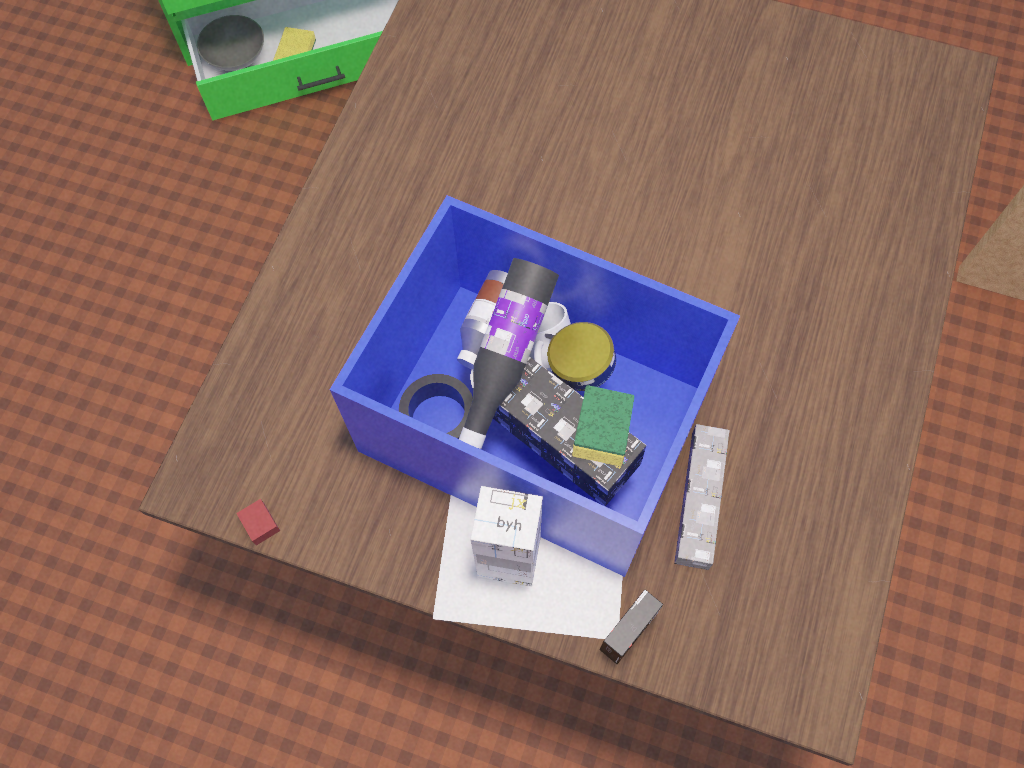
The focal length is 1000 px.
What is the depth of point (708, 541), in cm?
129.2
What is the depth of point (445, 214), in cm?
127.8
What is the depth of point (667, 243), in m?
1.51
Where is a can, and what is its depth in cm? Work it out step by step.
Position in the image: (582, 355)
Endpoints: (549, 365), (613, 347)
Apparent span = sqrt((613 - 549)^2 + (365 - 347)^2) = 66 px
Actual span: about 8.4 cm
Depth = focal length * actual span / apparent span = 1000 * 8.4 / 66 = 127.3 cm
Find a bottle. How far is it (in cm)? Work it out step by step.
Position in the image: (507, 343)
Endpoints: (480, 346), (525, 362)
Apparent span = sqrt((525 - 480)^2 + (362 - 346)^2) = 48 px
Actual span: about 5.8 cm
Depth = focal length * actual span / apparent span = 1000 * 5.8 / 48 = 120.8 cm
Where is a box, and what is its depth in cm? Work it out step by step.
Position in the image: (702, 497)
Endpoints: (693, 566), (712, 427)
Apparent span = sqrt((712 - 693)^2 + (566 - 427)^2) = 140 px
Actual span: about 19.2 cm
Depth = focal length * actual span / apparent span = 1000 * 19.2 / 140 = 137.1 cm
